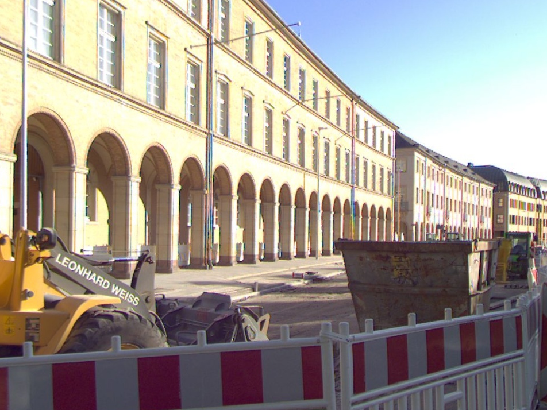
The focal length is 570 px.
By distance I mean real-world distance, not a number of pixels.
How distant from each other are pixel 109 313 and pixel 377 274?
4.60 metres

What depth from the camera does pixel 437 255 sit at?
758 cm

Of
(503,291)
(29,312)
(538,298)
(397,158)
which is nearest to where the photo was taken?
(29,312)

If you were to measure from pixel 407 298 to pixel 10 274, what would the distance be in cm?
553

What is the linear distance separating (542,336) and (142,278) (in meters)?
3.77

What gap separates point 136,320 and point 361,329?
487cm

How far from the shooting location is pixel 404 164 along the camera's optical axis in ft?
253

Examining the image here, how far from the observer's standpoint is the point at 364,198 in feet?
184

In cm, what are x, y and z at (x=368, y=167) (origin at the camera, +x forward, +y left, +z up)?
(5875, -967, 366)

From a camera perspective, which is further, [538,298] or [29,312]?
[538,298]

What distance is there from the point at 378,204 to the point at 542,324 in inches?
2258

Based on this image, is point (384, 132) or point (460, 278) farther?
point (384, 132)

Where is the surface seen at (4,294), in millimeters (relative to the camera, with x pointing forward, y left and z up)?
(4487, 2203, -706)

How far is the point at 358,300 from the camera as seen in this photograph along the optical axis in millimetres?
8465

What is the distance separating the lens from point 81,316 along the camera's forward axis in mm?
4462

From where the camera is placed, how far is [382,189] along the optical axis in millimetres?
62205

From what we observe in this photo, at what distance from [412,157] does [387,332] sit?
73.4 m

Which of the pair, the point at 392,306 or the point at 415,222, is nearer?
the point at 392,306

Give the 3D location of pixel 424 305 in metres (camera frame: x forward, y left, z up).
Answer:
(8.02, -2.11, -1.37)

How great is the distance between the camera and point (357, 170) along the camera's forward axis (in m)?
53.9

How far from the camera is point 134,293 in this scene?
17.6 feet

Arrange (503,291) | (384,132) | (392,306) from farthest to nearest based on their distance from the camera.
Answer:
1. (384,132)
2. (503,291)
3. (392,306)

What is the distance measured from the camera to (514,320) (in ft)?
14.1
